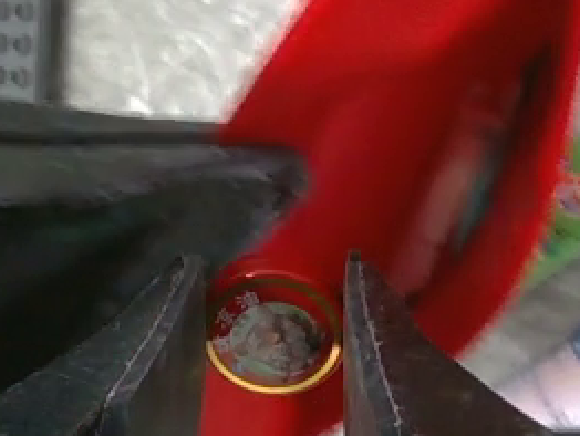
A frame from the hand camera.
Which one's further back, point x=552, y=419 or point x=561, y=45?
Point x=552, y=419 is the farther one.
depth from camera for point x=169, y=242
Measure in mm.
Maybe 165 millimeters.
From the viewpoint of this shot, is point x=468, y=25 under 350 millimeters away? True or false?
true
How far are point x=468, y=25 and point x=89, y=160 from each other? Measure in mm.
My estimate is 69 millimeters.
